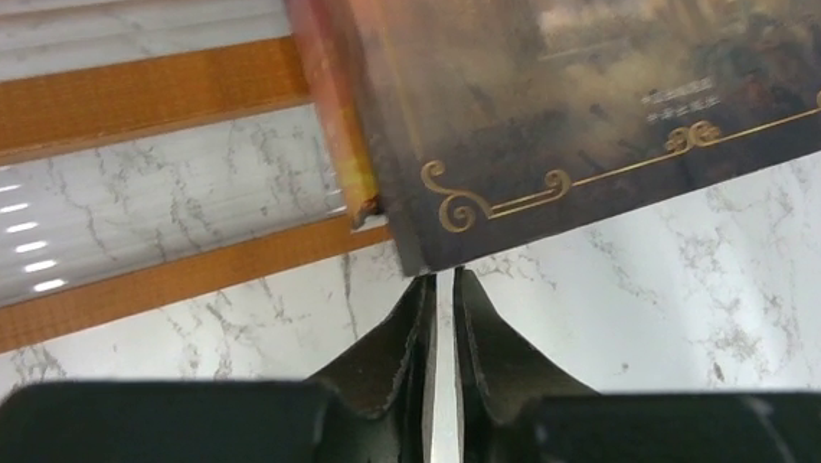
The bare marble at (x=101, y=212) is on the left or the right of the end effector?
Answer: left
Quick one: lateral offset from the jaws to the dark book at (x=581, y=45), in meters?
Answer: 0.03 right
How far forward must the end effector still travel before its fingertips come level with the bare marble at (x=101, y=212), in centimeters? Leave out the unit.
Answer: 10
